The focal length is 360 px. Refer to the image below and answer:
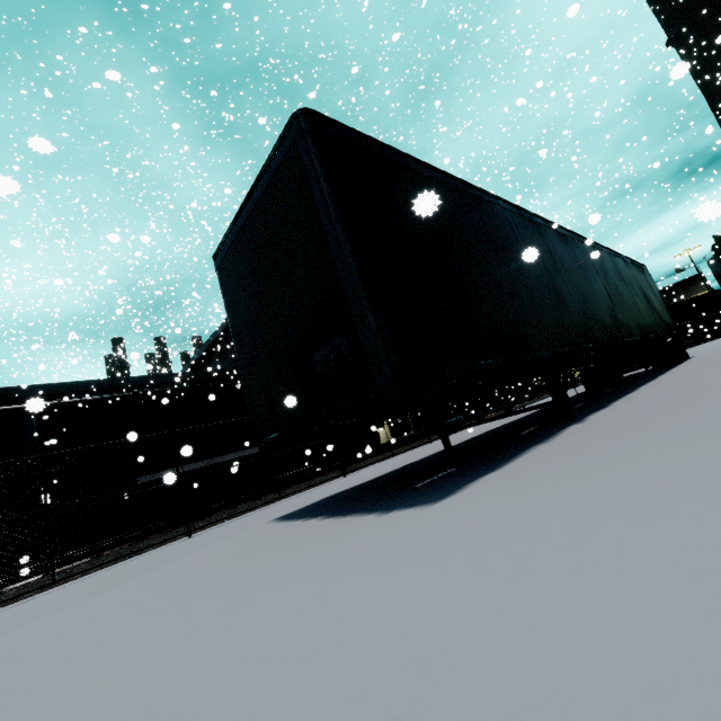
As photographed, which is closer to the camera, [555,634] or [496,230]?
[555,634]

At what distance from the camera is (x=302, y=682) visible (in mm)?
981

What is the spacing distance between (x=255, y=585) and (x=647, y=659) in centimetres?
187

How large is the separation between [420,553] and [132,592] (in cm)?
255

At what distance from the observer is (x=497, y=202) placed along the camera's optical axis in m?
5.82

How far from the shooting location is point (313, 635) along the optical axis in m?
1.23

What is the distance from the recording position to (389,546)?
6.47ft

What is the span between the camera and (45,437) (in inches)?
698

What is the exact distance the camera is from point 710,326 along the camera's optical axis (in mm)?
34406

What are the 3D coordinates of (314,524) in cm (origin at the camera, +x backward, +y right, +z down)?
(-326, -41, 148)

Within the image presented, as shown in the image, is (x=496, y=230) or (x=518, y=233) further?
(x=518, y=233)

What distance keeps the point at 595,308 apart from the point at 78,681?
8.50 m

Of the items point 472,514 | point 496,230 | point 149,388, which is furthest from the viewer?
point 149,388

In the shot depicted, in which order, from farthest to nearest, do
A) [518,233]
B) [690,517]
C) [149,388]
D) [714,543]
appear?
[149,388] → [518,233] → [690,517] → [714,543]

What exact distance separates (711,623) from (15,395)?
31984 mm

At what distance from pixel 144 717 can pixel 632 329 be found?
10.4 m

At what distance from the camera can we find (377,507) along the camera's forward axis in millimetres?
3178

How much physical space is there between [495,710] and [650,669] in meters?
0.30

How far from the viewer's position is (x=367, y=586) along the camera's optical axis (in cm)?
150

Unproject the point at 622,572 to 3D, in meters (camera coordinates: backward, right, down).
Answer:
(-1.03, 0.75, 0.61)

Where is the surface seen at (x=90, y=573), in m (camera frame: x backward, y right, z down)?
(-6.12, -4.58, 3.62)

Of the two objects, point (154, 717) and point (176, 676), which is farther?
point (176, 676)

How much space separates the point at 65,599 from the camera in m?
4.88
